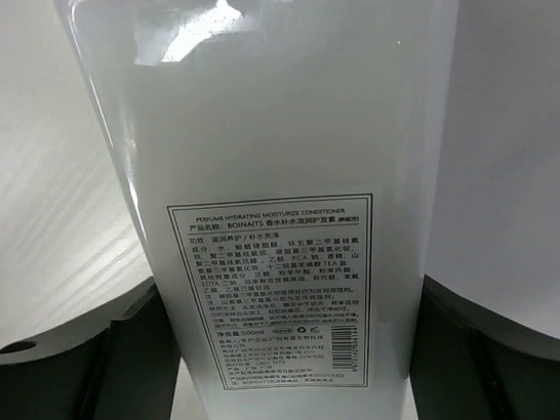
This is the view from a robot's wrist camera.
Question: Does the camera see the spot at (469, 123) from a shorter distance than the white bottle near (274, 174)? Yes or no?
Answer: No.

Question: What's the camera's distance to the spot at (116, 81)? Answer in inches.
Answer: Roughly 3 inches.

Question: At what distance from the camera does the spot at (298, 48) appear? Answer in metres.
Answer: 0.07 metres, roughly.

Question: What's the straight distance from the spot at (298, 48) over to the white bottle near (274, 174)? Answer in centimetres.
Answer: Approximately 3 centimetres.

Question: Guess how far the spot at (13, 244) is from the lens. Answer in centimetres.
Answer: 21 centimetres, roughly.

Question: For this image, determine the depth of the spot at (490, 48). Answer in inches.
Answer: 5 inches, roughly.

